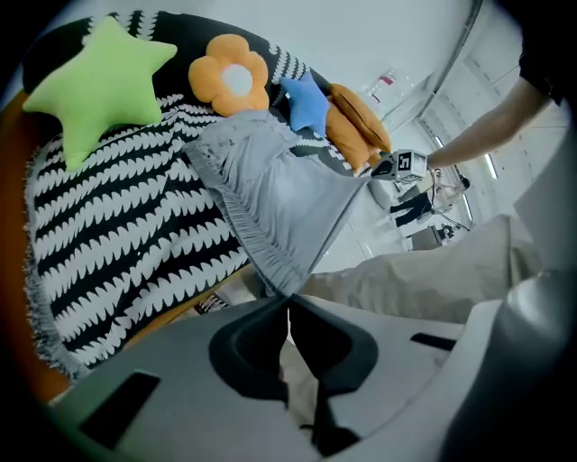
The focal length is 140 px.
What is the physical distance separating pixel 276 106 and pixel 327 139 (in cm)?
36.4

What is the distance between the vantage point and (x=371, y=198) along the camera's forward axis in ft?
7.138

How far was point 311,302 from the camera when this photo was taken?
92mm

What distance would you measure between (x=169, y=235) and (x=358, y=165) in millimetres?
941

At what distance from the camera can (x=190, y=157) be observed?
0.215 meters

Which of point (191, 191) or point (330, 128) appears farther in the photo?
point (330, 128)

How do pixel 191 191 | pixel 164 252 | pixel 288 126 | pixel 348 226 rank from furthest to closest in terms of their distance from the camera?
1. pixel 348 226
2. pixel 288 126
3. pixel 191 191
4. pixel 164 252

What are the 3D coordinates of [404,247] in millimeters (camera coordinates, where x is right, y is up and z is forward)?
(2337, -409, 2289)

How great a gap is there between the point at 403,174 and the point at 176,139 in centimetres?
57.9

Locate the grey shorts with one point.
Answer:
(270, 194)

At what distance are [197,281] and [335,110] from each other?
1.034m

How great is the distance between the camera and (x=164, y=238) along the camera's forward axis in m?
0.155

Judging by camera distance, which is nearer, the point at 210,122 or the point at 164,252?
the point at 164,252

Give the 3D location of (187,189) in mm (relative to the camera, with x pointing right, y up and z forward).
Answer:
(-180, 68, 204)

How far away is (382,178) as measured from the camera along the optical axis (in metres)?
0.410

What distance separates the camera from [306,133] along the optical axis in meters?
0.593

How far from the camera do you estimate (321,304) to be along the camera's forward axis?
0.287ft

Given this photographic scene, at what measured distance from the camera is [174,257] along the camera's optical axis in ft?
0.536
